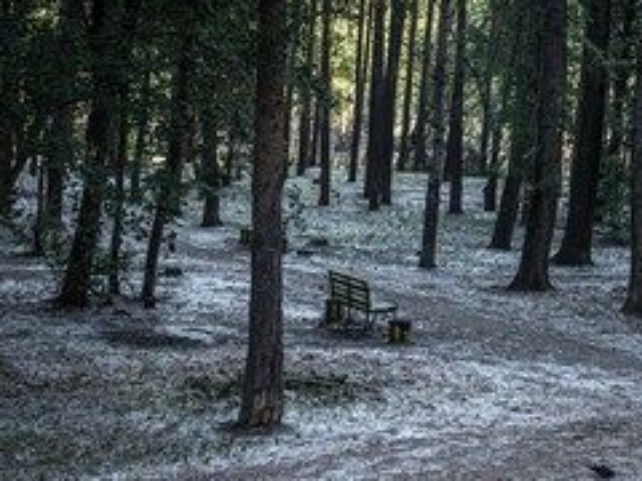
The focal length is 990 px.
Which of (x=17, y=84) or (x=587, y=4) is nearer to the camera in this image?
(x=17, y=84)

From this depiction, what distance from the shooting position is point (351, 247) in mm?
29749

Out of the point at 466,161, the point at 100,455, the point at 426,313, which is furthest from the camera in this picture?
the point at 466,161

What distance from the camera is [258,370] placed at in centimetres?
1208

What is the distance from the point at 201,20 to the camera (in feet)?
43.6

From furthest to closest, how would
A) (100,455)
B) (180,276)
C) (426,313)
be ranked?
(180,276)
(426,313)
(100,455)

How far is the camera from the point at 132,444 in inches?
458

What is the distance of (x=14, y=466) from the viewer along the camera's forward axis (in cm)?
1094

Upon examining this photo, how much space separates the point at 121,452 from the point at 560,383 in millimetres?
6247

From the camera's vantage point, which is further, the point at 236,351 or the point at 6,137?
the point at 236,351

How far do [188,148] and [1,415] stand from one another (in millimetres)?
5703

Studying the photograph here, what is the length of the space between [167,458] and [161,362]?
483 cm

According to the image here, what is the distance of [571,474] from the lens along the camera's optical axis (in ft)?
32.8

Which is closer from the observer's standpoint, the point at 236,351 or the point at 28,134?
the point at 28,134

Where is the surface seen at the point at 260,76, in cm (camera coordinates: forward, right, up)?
(1156, -69, 192)

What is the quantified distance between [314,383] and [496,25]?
29749mm

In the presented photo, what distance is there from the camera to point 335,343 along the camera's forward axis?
17153 millimetres

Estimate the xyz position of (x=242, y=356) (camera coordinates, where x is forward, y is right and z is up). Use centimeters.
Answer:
(1621, -120, -180)

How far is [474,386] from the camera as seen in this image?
46.1ft

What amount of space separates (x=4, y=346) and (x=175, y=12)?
21.7 ft

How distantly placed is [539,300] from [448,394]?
8.39m

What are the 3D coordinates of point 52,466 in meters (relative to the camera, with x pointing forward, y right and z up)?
(10.92, -2.71, -2.28)

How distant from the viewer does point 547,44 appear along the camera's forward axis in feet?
71.5
